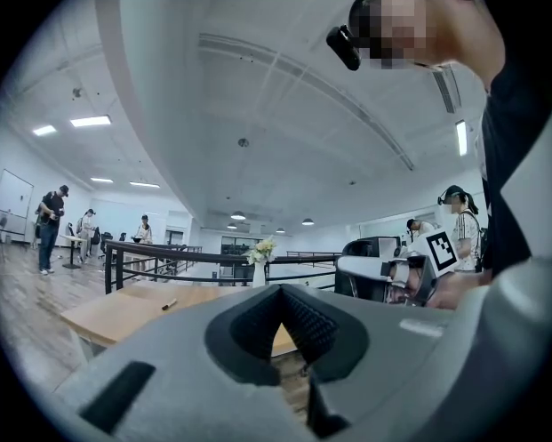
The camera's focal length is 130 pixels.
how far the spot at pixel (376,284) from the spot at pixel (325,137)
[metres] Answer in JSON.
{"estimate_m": 3.39}
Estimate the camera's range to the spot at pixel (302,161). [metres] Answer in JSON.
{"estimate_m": 3.52}
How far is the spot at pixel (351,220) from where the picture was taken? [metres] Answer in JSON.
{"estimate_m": 5.05}
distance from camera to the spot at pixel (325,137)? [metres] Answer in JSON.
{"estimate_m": 2.69}
